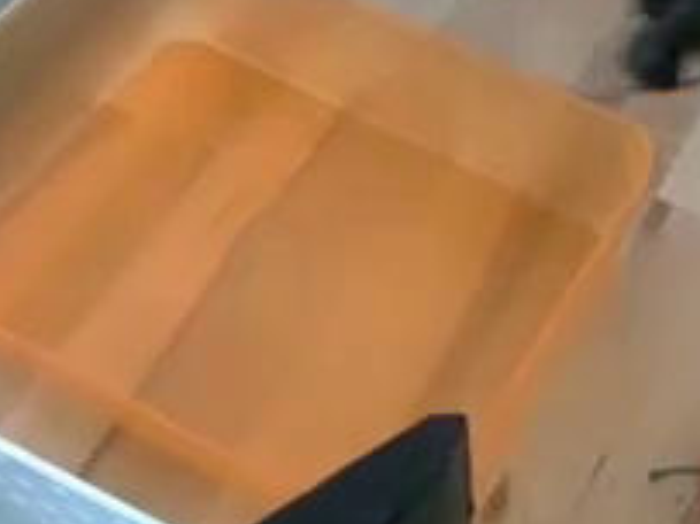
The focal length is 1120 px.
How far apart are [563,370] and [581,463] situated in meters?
0.040

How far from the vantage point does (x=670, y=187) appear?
477 millimetres

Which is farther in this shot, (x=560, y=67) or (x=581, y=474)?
(x=560, y=67)

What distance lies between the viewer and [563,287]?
0.456 m

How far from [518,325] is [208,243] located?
0.134m

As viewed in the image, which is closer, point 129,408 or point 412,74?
point 129,408

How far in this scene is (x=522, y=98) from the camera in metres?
0.447

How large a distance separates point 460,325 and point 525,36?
16.0 centimetres

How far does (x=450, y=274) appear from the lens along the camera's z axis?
0.467 metres

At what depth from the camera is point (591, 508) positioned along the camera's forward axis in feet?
1.335

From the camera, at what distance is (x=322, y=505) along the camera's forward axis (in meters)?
0.085

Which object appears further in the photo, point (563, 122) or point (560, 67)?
point (560, 67)

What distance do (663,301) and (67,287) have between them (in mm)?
241

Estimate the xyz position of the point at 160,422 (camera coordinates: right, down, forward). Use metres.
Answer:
(-0.066, 0.058, 0.430)

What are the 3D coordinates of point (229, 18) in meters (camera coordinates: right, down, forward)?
(-0.051, -0.110, 0.528)

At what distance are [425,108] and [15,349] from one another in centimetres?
18.7

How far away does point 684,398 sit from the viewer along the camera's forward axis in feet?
1.394

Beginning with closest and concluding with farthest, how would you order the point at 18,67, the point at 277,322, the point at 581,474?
the point at 581,474
the point at 277,322
the point at 18,67

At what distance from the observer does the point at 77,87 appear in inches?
20.77

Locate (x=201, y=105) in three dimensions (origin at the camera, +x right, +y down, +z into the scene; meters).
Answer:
(-0.063, -0.070, 0.527)

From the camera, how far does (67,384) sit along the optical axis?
0.457 metres

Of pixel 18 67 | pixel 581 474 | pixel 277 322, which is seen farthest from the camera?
pixel 18 67

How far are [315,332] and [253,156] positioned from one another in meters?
0.093
